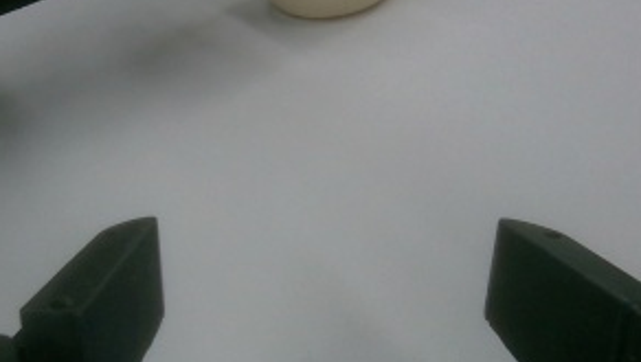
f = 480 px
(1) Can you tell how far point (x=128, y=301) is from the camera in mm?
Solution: That's 77 mm.
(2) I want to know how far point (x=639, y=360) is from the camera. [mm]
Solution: Roughly 71 mm from the viewpoint.
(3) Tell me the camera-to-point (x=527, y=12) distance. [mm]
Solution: It's 333 mm away.
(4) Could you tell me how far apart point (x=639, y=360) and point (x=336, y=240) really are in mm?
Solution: It's about 148 mm.
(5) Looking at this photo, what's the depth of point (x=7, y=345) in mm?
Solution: 60 mm.
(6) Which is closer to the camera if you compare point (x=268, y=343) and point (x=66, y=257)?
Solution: It's point (x=268, y=343).
